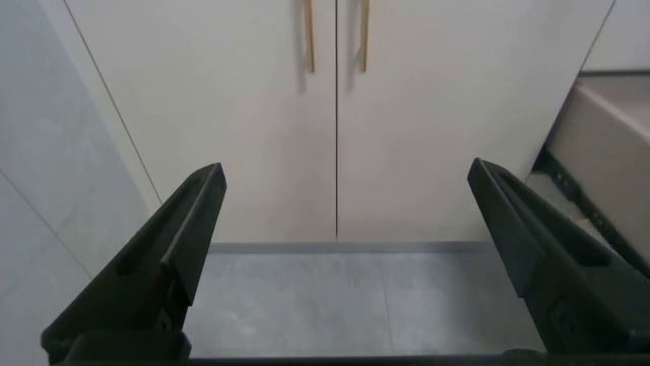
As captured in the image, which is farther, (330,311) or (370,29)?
(330,311)

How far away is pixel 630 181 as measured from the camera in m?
0.474

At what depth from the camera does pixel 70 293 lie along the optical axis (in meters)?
0.542

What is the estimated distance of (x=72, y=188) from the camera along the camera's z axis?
0.550 meters

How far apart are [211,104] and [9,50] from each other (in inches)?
11.03

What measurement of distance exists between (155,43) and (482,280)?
0.928 m

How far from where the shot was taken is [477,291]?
86.2cm

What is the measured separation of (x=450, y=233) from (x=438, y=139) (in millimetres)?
293

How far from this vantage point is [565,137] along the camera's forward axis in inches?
23.88

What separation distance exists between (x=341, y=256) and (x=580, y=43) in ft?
2.343

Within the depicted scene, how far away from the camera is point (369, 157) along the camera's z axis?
26.97 inches

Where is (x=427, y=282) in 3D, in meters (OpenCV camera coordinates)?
(0.279, 0.251, 0.890)

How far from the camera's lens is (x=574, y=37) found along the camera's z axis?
52.1 cm

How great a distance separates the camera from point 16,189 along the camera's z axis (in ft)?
1.488

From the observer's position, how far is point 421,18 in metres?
0.508

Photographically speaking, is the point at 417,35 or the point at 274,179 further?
the point at 274,179

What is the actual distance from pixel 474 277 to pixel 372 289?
28.6 cm

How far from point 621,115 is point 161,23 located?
728mm

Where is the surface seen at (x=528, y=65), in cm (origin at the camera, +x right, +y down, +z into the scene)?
(34.8, -21.1, 55.2)

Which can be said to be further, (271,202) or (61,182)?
(271,202)

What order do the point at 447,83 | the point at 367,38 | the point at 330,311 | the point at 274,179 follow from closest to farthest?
the point at 367,38 < the point at 447,83 < the point at 274,179 < the point at 330,311

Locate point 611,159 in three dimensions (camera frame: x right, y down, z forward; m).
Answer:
(0.450, -0.048, 0.504)

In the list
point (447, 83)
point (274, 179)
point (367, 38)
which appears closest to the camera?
point (367, 38)
